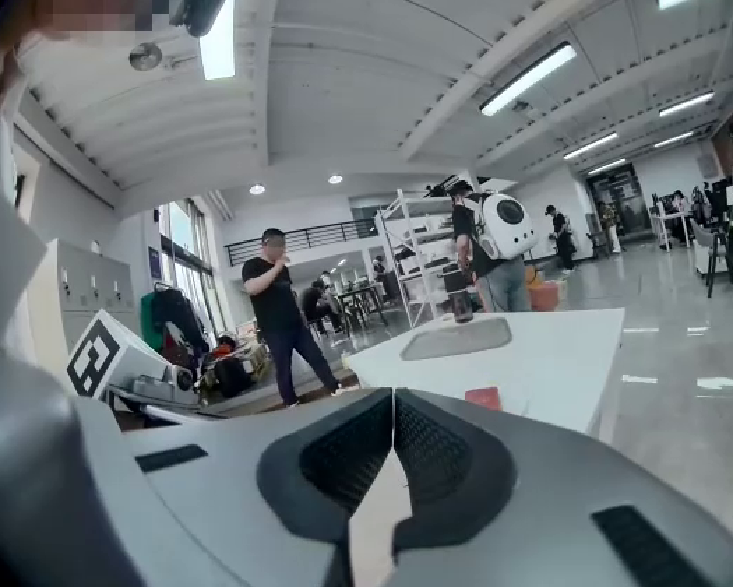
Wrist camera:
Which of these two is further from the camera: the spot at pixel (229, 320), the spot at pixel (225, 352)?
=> spot at pixel (229, 320)
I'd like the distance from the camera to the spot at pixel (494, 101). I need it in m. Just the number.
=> 1.45
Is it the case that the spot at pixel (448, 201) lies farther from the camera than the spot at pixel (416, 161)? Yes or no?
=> no
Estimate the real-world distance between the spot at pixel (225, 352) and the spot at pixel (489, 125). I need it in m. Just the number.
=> 4.94
